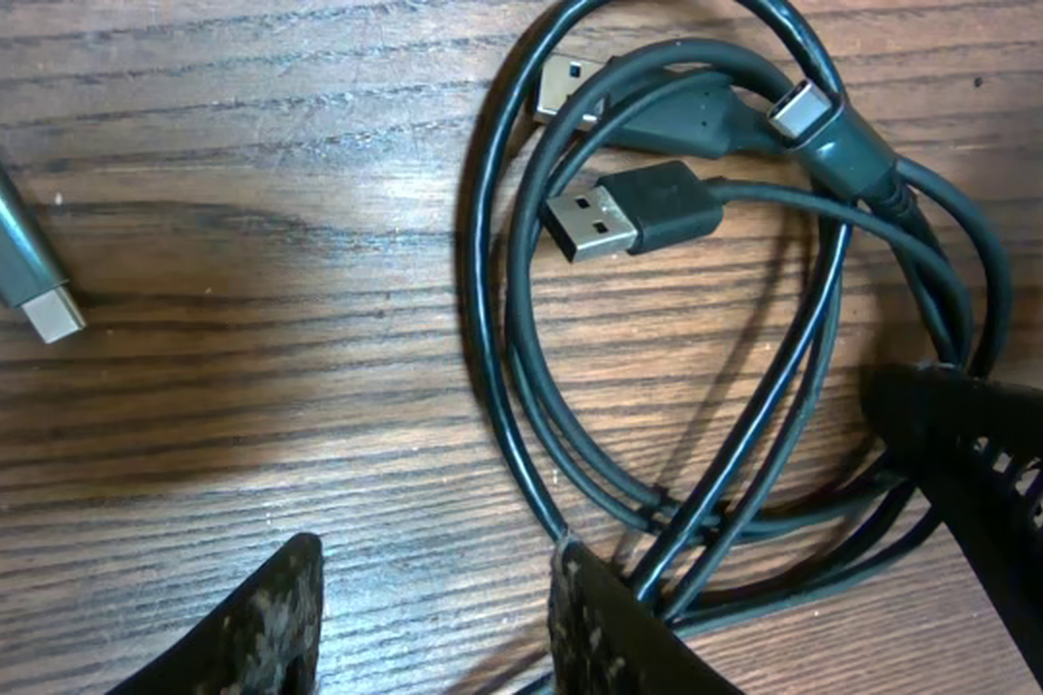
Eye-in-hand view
how wide the plug @ (648, 209) is? Reply in plain English.
Approximately 0.6 inches.
how long is the plug @ (648, 209)
Reply in plain English.
It's about 1.3 inches long.
Tell me the distance from the camera to the plug @ (648, 209). Reply in plain English.
The plug @ (648, 209) sits about 4.7 inches away.
